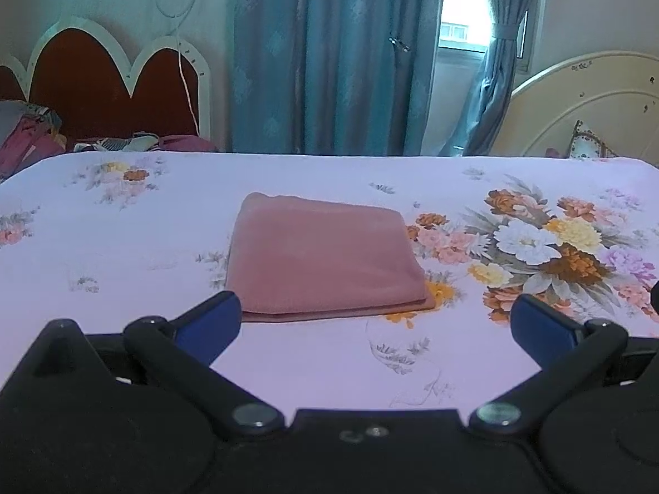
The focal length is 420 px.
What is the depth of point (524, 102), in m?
1.828
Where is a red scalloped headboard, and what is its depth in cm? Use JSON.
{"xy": [108, 87], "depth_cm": 160.0}
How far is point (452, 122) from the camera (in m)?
1.885
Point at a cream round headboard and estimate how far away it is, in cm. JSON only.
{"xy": [615, 109], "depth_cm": 185.9}
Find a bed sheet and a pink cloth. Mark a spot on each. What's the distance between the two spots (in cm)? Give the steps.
Bed sheet: at (108, 243), depth ≈ 55.1 cm
Pink cloth: at (326, 262), depth ≈ 54.6 cm
Offset across the image ≈ 35.3 cm
Depth offset = 55.1 − 54.6 = 0.5 cm
Total distance = √(offset across the image² + depth offset²) = √(35.3² + 0.5²) = 35.3 cm
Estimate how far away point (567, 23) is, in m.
1.716
